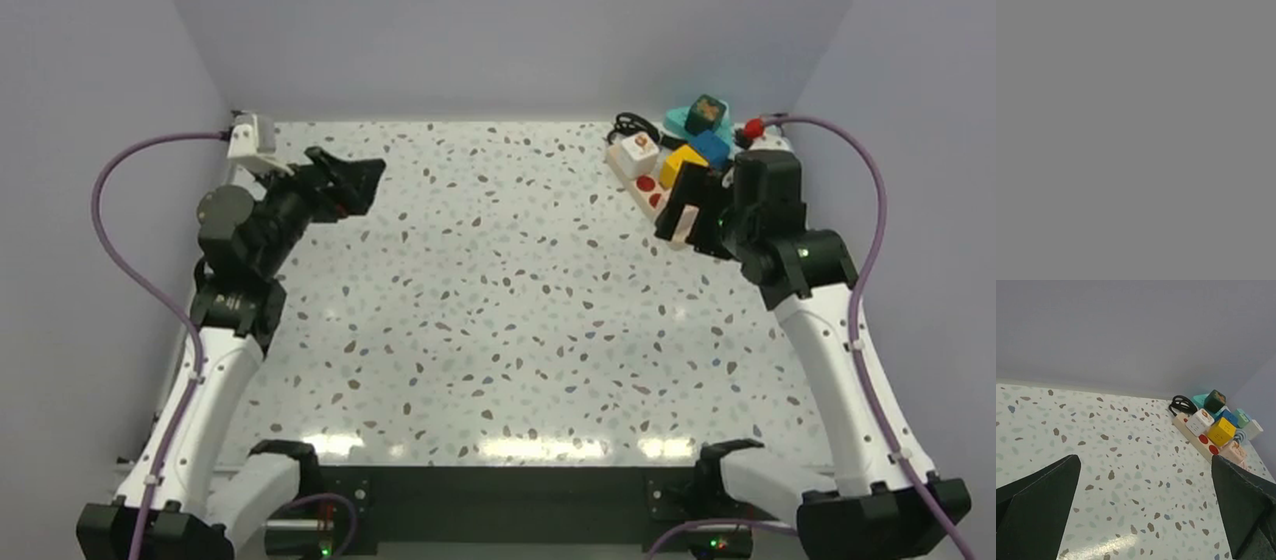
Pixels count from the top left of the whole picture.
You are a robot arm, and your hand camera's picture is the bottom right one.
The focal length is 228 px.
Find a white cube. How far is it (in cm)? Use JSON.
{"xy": [1201, 421], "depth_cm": 67.2}
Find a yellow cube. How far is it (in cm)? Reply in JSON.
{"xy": [1221, 430], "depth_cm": 69.7}
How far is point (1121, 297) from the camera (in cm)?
47.3
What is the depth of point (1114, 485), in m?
0.495
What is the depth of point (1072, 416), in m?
0.553
